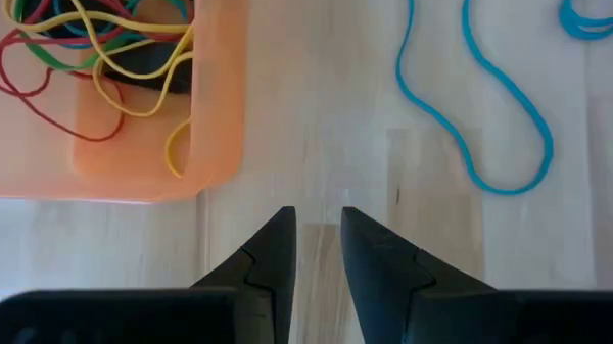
Question: In the approach direction, what's the distance between the fingertips and the orange bin at (24, 160)?
Answer: The orange bin at (24, 160) is 9.9 cm ahead.

Question: gripper has to go left to reach the orange bin at (24, 160)?
Answer: Yes

